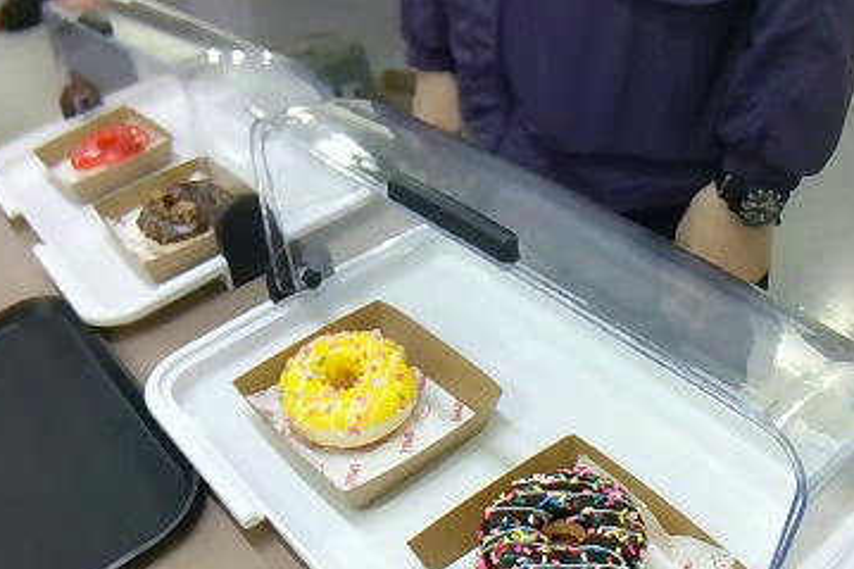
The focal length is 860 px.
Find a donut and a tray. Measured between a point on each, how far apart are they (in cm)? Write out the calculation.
Donut: pixel (564, 534), depth ≈ 45.9 cm
Tray: pixel (3, 474), depth ≈ 57.6 cm
Difference across the image ≈ 39.7 cm
Depth difference = 57.6 - 45.9 = 11.7 cm
Total distance = sqrt(difference across the image^2 + depth difference^2) = sqrt(39.7^2 + 11.7^2) = 41.4 cm
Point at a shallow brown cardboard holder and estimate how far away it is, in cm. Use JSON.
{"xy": [93, 186], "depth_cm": 83.1}
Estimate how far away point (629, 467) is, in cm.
54.2
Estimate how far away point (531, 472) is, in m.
0.508
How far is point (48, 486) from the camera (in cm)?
56.5
